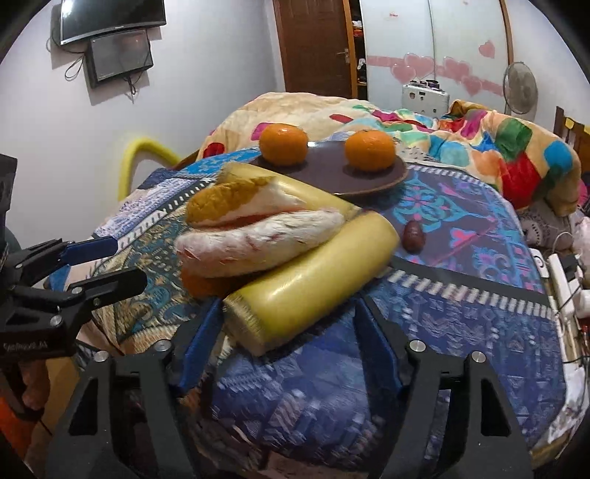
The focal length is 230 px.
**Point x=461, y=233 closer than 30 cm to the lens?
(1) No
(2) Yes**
2

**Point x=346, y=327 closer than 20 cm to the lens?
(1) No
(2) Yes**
2

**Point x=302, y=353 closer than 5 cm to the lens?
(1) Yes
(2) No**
2

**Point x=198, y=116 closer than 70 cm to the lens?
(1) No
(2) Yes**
1

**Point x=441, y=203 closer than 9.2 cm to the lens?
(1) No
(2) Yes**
1

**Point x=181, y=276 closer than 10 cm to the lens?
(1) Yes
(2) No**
2

